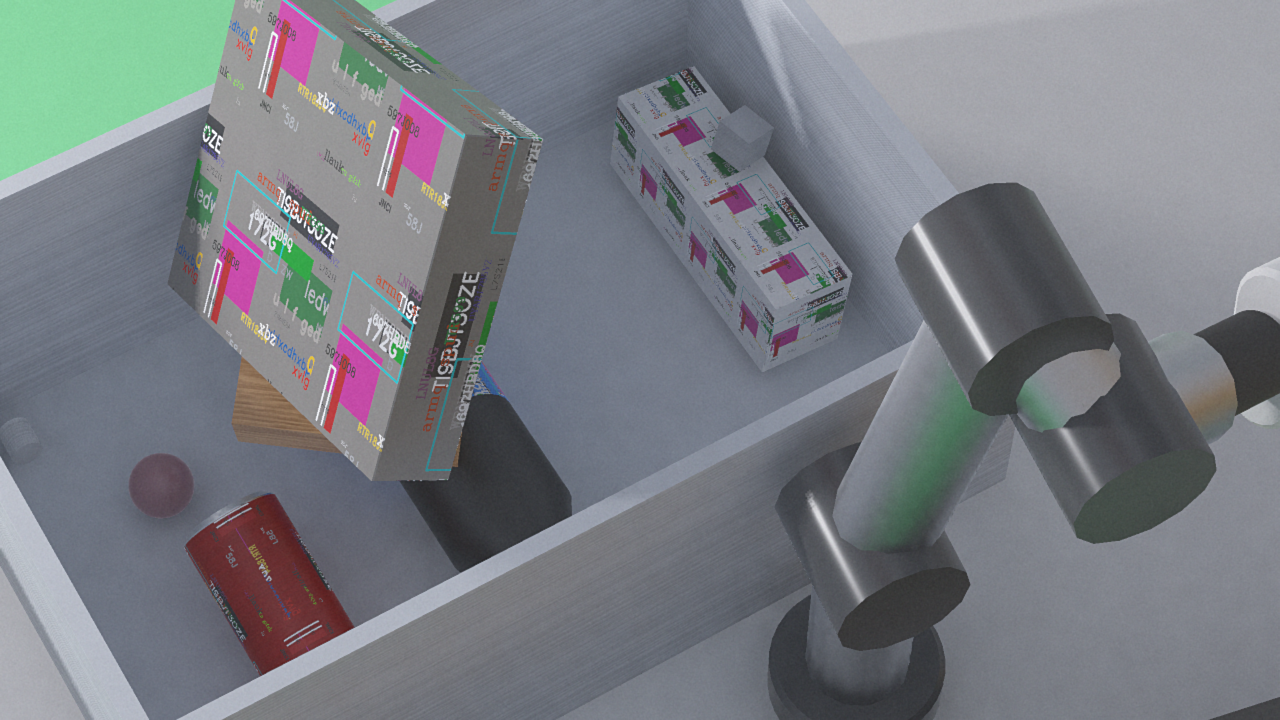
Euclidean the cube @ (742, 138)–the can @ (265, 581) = 44 centimetres
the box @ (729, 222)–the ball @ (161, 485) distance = 41 centimetres
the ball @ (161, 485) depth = 204 centimetres
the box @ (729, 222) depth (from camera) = 211 centimetres
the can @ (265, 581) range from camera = 195 centimetres
